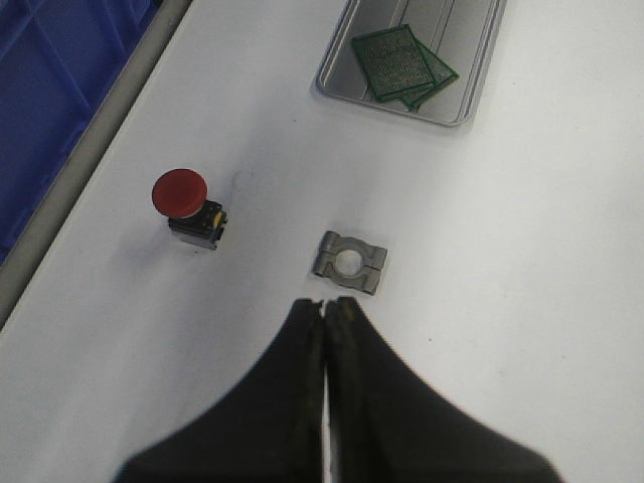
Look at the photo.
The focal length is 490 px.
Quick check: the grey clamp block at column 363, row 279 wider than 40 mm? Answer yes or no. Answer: yes
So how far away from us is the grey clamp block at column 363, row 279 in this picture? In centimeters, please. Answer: 38.8
